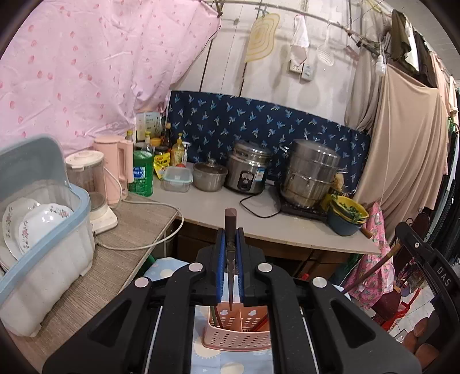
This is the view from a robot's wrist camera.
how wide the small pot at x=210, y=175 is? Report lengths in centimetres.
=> I'd say 17cm.
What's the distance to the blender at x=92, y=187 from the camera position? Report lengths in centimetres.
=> Somewhere near 43cm.
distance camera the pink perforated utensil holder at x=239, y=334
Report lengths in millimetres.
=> I'd estimate 224mm.
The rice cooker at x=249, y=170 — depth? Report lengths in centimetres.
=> Roughly 90cm.
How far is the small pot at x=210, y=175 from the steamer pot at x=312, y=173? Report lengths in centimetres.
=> Roughly 50cm.
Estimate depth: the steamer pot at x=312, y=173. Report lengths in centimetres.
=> The camera is 78cm from the steamer pot at x=312, y=173.
